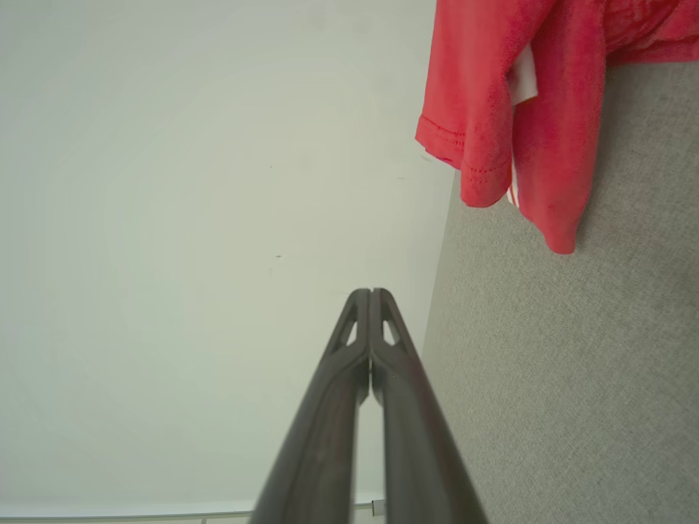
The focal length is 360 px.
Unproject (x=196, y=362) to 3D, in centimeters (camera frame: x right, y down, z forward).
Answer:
(-30.2, 19.9, 73.8)

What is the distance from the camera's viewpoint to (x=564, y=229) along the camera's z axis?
15.6 cm

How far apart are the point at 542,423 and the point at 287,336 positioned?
57.9 centimetres

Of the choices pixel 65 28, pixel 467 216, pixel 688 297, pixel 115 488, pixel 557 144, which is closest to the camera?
pixel 688 297

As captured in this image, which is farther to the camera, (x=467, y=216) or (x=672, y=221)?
(x=467, y=216)

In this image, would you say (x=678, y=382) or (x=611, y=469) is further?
(x=611, y=469)

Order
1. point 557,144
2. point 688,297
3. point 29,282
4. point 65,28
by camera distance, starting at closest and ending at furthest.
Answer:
point 688,297, point 557,144, point 65,28, point 29,282

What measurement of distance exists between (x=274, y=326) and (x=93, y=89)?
0.460 m

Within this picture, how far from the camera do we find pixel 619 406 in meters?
0.143

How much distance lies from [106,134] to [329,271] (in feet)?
1.267

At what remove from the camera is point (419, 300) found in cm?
68.4

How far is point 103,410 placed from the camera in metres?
0.826

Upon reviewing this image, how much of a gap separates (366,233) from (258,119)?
23.8 centimetres

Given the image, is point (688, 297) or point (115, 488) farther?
point (115, 488)

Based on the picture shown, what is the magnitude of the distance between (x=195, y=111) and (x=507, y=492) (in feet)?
1.856

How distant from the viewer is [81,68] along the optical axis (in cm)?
48.2

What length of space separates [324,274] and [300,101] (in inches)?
11.38

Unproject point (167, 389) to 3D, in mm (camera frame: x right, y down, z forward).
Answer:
(-376, 266, 775)

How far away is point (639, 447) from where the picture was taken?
133 millimetres

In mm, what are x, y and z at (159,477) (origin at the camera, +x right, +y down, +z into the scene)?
(-452, 515, 883)

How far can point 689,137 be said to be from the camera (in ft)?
0.364

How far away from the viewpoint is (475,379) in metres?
0.292

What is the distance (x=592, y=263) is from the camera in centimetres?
15.7
